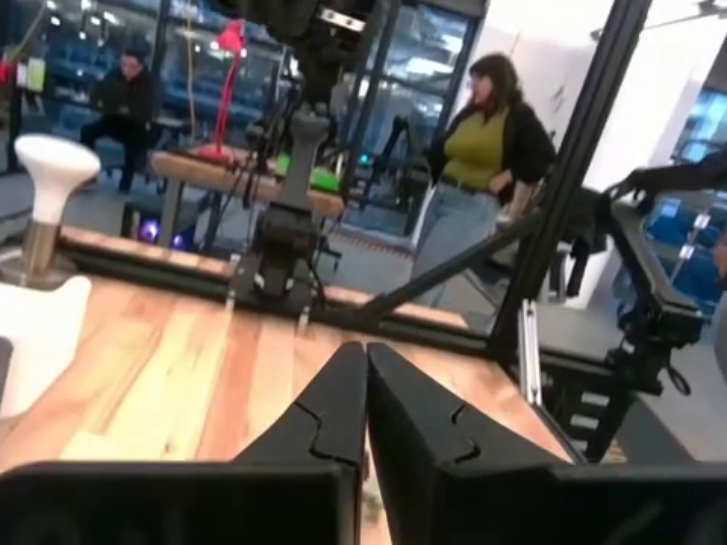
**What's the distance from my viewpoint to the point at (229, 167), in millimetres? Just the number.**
1854

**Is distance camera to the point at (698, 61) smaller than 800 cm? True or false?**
true

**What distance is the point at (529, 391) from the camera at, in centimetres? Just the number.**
67.2

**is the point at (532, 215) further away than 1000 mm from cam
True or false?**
false

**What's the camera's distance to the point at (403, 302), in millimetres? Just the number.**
724

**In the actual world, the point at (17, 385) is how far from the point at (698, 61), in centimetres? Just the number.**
425.8

